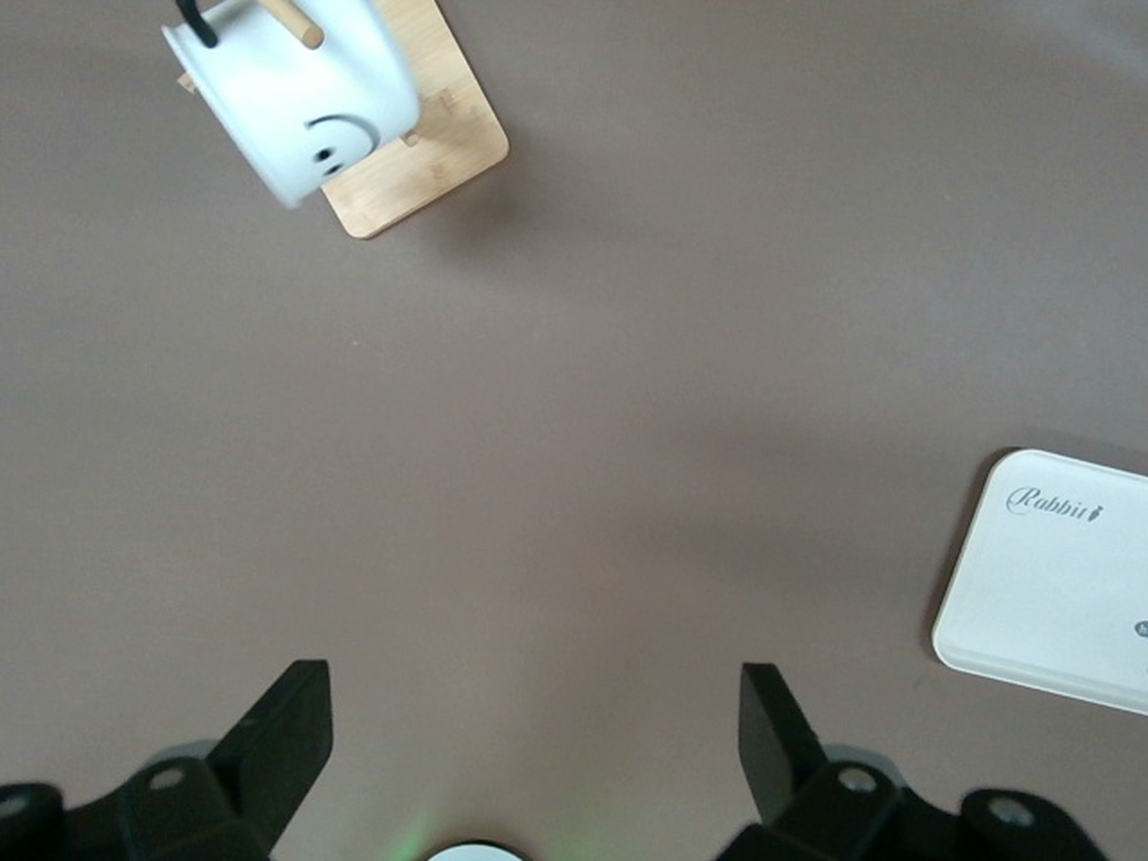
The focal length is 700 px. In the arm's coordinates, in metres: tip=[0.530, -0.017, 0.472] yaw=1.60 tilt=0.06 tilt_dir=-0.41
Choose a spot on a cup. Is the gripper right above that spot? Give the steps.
Cup: at (287, 108)
Going straight down, the gripper lands at: (582, 431)
Gap right in the image ≈ -0.124 m
Gap up in the image ≈ 0.193 m
Image right, in the arm's axes = (cos(yaw), sin(yaw)) = (cos(1.60), sin(1.60)) = (-0.029, 1.000)
Image up, in the arm's axes = (-sin(yaw), cos(yaw)) = (-1.000, -0.029)
Move = gap right × image right + gap up × image up = -0.124 × (-0.029, 1.000) + 0.193 × (-1.000, -0.029) = (-0.189, -0.130) m
Goal = tip + move = (0.530, -0.017) + (-0.189, -0.130) = (0.341, -0.147) m
Length of the move = √((-0.189)² + (-0.130)²) = 0.229 m
Lined up (within 0.02 m)? 0.229 ≥ 0.02, so no
